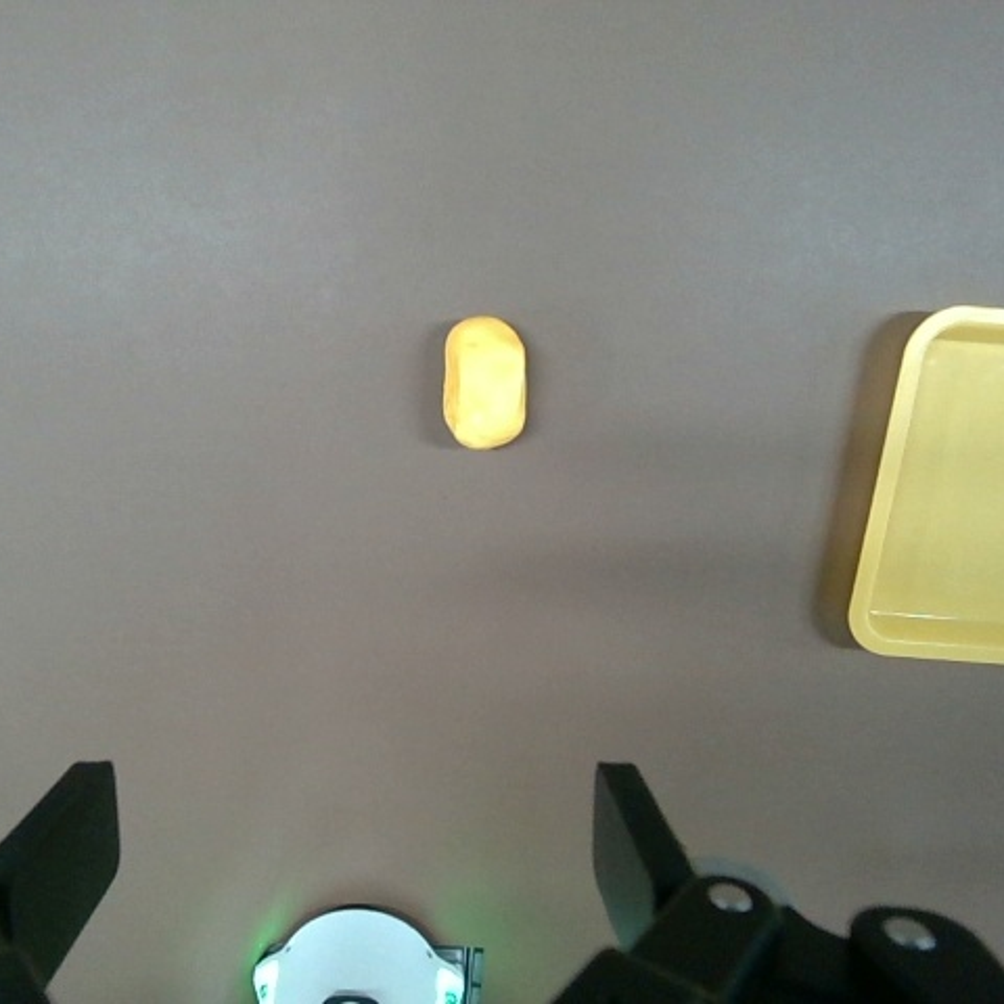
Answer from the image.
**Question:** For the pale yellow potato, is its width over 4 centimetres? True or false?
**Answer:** true

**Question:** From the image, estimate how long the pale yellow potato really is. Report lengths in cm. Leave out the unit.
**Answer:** 9.2

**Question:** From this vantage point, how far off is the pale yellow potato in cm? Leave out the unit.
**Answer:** 55.8

